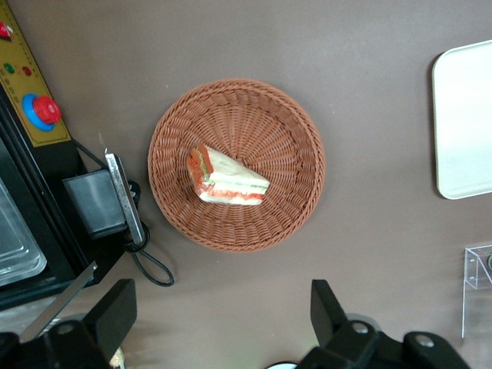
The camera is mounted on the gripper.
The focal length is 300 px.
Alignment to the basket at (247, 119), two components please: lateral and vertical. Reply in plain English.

Pointing the fingers straight at the basket calls for a shift of 1.3 centimetres right and 11.1 centimetres up.

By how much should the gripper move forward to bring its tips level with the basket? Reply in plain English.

Only counting the approach direction, the basket is forward of the fingertip plane by 37.1 centimetres.

